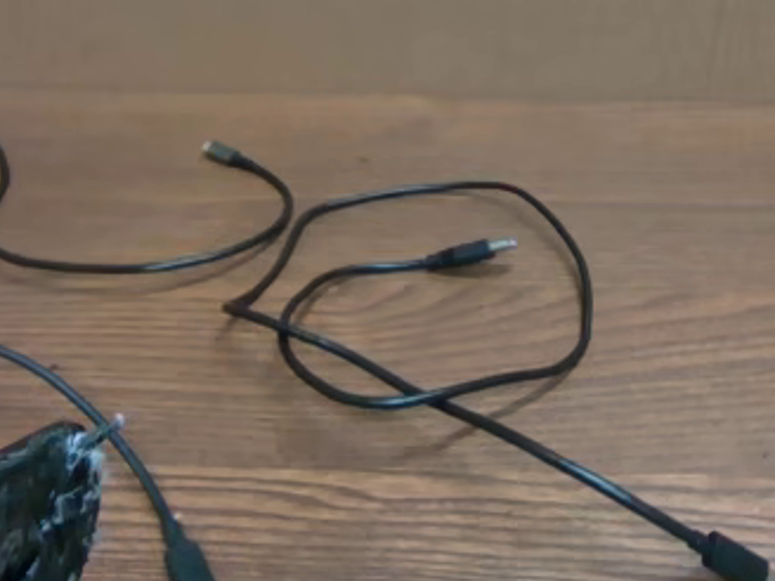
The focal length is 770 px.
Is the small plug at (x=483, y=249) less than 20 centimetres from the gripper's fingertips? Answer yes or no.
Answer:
No.
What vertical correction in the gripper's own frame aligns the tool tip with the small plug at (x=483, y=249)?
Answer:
Down 13.6 centimetres.
